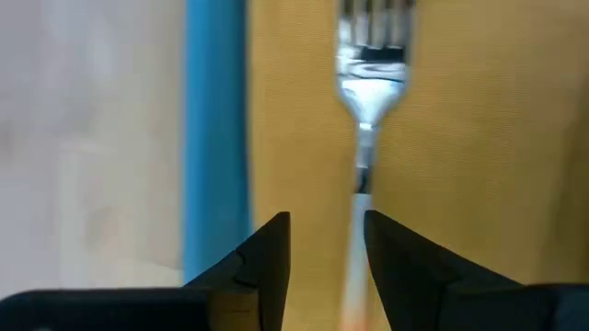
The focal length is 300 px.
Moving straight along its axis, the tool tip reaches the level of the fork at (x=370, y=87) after 18 millimetres.
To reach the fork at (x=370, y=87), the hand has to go right.
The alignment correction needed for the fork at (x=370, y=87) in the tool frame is 17 millimetres to the right and 46 millimetres up.
